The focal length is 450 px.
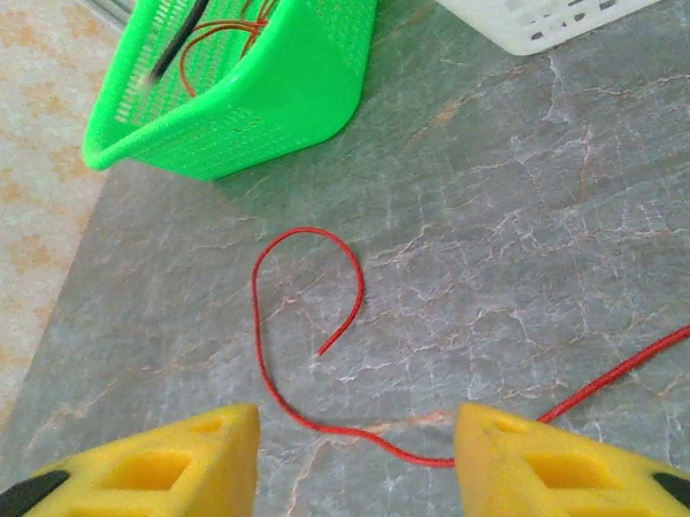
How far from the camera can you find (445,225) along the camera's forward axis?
0.232 m

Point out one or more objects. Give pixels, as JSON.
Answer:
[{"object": "red cable", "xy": [255, 318]}]

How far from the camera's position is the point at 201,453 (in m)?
0.070

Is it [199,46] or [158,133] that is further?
[199,46]

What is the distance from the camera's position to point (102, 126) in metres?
0.384

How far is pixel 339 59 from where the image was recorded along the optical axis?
0.281 meters

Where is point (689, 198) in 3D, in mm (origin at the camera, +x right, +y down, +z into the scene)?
(130, -23, 164)

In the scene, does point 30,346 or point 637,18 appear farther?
point 30,346

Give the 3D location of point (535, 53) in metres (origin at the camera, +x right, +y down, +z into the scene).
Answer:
(0.101, -0.109, 0.234)

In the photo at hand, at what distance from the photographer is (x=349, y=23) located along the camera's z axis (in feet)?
0.955

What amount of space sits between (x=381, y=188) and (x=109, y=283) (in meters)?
0.360

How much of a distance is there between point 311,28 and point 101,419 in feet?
1.188

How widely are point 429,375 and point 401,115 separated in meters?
0.164

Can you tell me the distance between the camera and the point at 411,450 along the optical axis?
0.201 metres

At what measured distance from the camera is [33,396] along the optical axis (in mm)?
514

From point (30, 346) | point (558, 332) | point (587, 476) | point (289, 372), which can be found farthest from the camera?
point (30, 346)

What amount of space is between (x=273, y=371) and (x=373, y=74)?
21.5 cm

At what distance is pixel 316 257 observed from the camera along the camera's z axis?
11.35 inches
